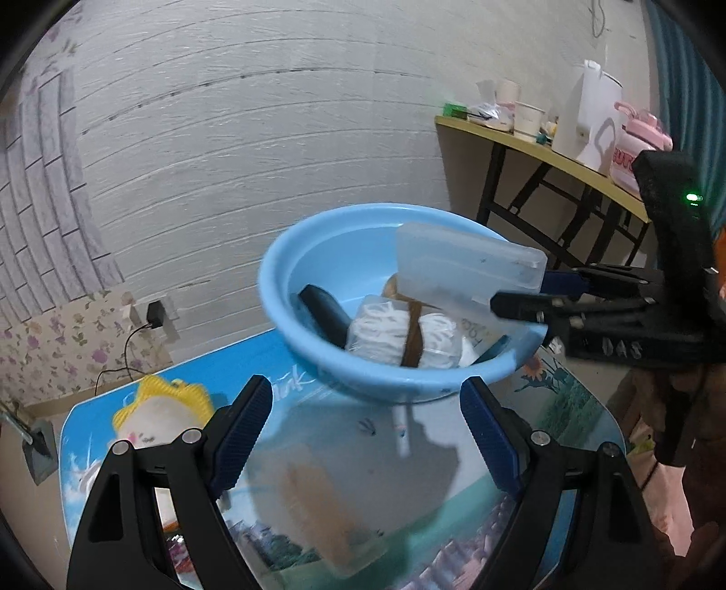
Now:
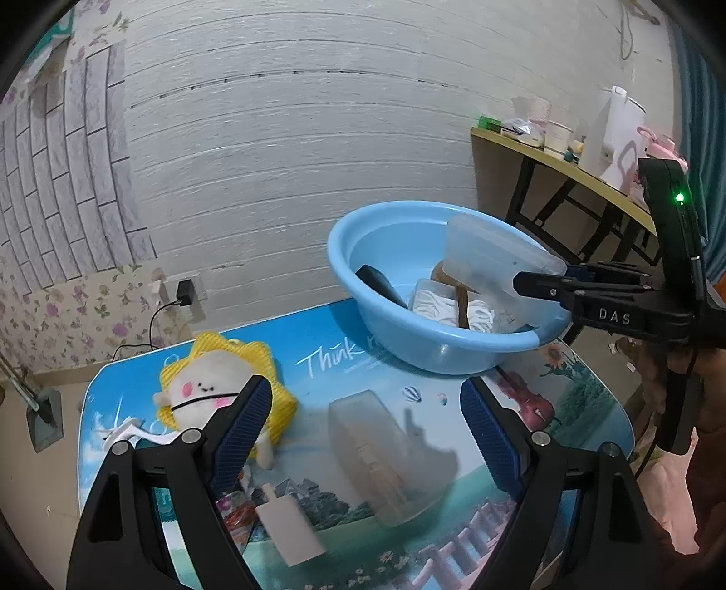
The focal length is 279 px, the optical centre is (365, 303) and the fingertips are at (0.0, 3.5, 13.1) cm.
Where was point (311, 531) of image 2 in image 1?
[268, 571]
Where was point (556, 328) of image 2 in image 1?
[536, 344]
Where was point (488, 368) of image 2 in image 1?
[450, 393]
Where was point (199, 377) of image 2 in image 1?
[140, 427]
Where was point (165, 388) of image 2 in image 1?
[117, 434]
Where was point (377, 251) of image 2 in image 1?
[323, 267]
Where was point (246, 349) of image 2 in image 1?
[186, 392]
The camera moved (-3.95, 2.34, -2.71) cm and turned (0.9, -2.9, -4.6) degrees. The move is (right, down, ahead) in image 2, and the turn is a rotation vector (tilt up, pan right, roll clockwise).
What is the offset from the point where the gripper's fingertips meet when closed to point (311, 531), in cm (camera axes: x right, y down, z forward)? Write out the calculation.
Match in image 1: (268, 571)
Lens distortion: too large to triangulate
Depth by eye ≈ 12.1 cm
Right of the camera ≈ -3.1 cm
Down from the camera ≈ 13.4 cm
From the fingertips = (right, down, depth) − fingertips = (-3.1, 13.4, 12.1) − (0.0, 3.5, 13.1) = (-3.1, 9.9, -1.0) cm
If I closed now, would that point be between the fingertips? no
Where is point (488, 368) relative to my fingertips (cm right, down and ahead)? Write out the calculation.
Match in image 1: (450, 393)
Lens distortion: small
Without the rotation = (450, 393) rotated by (-0.9, 2.9, 4.6) degrees = (458, 407)
Shift in y = 407 − 368 = 39 px
Pixels from centre = 407 − 303 = 104 px
Depth = (focal length × move down − pixels from centre × move ahead) / shift = (279 × 2.34 − 104 × (-2.71)) / 39 = (652.86 − (-281.84)) / 39 = 934.7 / 39 = 24.0 cm
Right of the camera ≈ 11.6 cm
Down from the camera ≈ 6.1 cm
From the fingertips = (right, down, depth) − fingertips = (11.6, 6.1, 24.0) − (0.0, 3.5, 13.1) = (11.6, 2.6, 10.9) cm
If I closed now, would that point be between the fingertips? no
